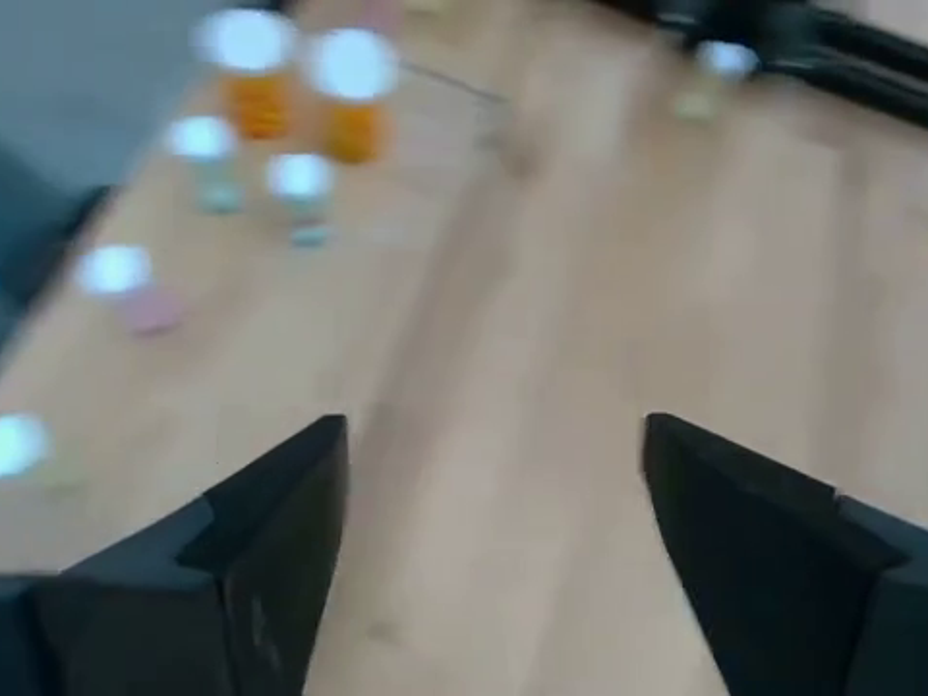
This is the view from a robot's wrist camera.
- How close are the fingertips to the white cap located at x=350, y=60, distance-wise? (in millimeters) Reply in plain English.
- The white cap located at x=350, y=60 lies roughly 314 millimeters from the fingertips.
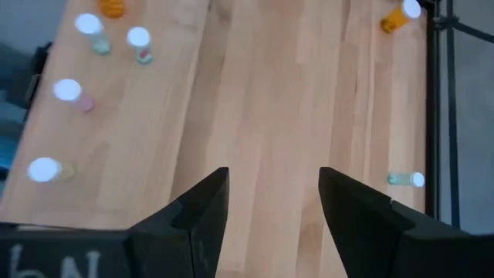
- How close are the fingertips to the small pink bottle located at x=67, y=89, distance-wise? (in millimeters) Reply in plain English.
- The small pink bottle located at x=67, y=89 lies roughly 291 millimeters from the fingertips.
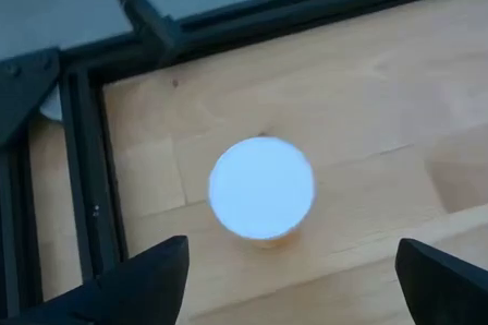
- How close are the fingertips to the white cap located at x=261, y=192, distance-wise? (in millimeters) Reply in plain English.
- The white cap located at x=261, y=192 lies roughly 46 millimeters from the fingertips.
